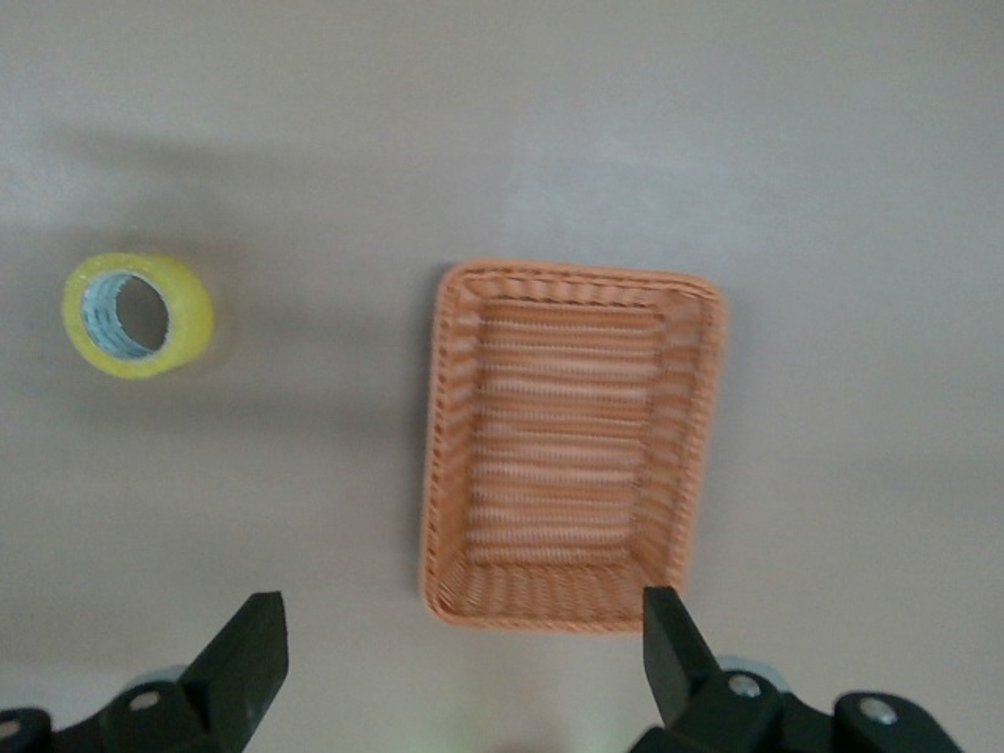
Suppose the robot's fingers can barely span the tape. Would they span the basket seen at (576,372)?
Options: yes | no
no
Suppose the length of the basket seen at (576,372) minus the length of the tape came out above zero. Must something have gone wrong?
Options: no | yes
no
